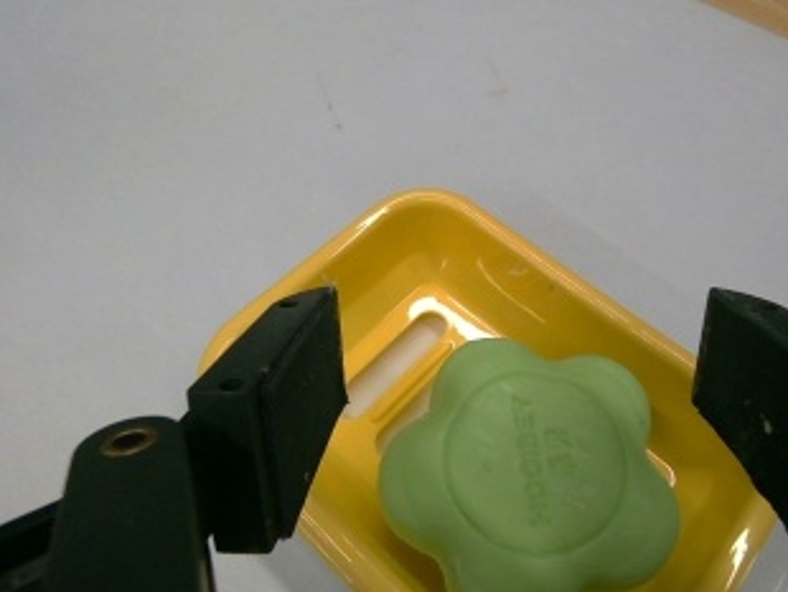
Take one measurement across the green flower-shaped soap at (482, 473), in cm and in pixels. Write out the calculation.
Physical span ≈ 6.0 cm
Opposite edges: (380, 473), (662, 473)
Span in pixels = 662 − 380 = 282 px
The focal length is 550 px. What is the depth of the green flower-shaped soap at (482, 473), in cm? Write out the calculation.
Depth = focal length × physical span / span in pixels = 550 × 6.0 / 282 = 11.7 cm
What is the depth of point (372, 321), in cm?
17.0
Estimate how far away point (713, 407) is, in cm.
9.2
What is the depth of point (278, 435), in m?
0.070
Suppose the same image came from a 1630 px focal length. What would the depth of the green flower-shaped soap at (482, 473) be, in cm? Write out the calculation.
Depth = focal length × physical span / span in pixels = 1630 × 6.0 / 282 = 34.7 cm
